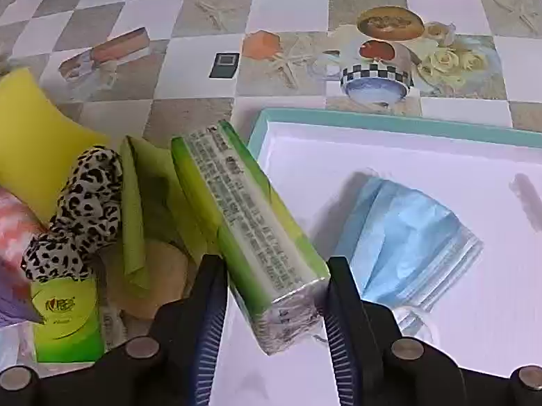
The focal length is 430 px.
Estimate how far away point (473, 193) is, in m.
0.241
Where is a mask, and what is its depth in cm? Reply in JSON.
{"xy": [408, 241], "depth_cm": 21.7}
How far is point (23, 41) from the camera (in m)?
0.401
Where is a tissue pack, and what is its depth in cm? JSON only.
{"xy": [250, 232], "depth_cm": 11.0}
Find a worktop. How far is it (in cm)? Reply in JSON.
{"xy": [505, 6], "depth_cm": 31.0}
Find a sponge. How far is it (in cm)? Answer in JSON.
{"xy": [5, 138], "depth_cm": 21.9}
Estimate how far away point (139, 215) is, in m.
0.221
